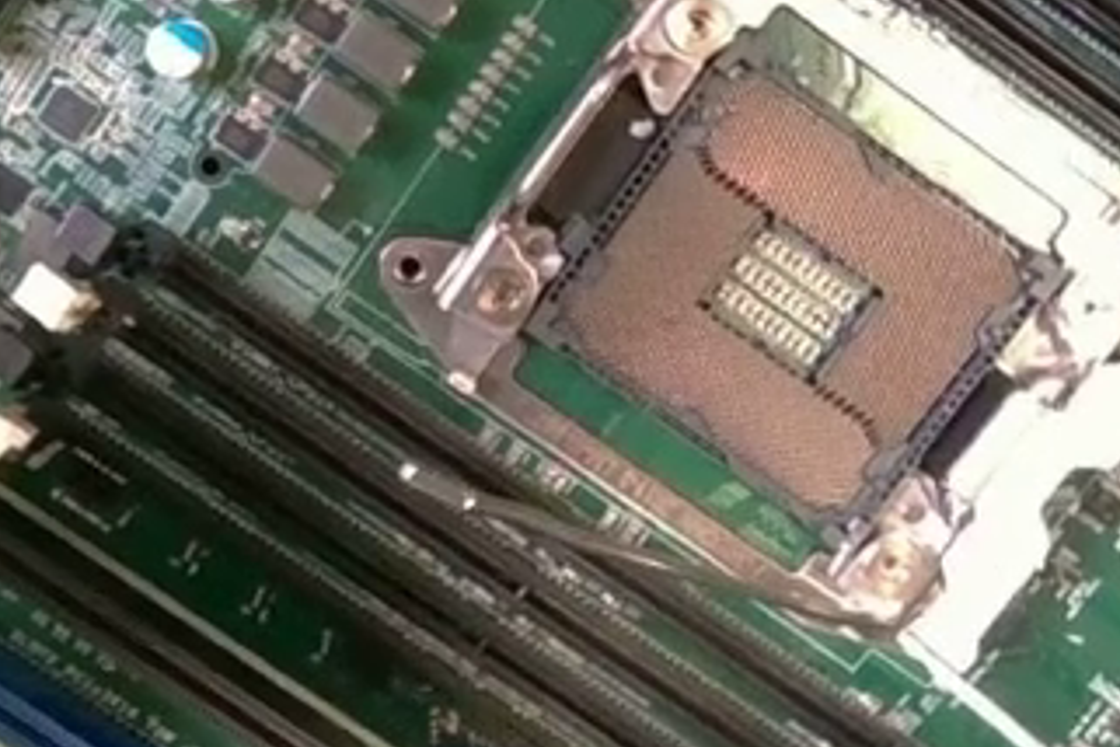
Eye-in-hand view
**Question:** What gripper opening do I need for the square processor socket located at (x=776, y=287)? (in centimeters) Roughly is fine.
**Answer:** ~6 centimeters

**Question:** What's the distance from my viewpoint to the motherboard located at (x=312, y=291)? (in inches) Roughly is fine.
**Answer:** ~8 inches

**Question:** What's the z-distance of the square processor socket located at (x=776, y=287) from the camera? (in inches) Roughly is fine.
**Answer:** ~8 inches

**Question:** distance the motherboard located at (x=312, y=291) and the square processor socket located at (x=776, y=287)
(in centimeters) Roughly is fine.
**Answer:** ~7 centimeters

